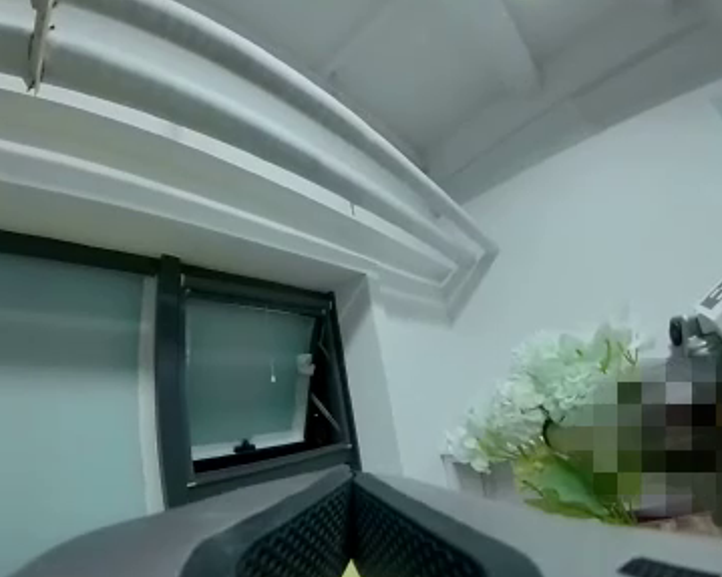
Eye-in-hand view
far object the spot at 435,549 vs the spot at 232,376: The spot at 232,376.
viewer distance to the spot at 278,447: 1.44 m.
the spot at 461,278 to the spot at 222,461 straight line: 1.98 m.
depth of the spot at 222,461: 1.19 m.
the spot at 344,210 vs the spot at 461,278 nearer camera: The spot at 344,210.
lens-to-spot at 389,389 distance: 1.35 m.
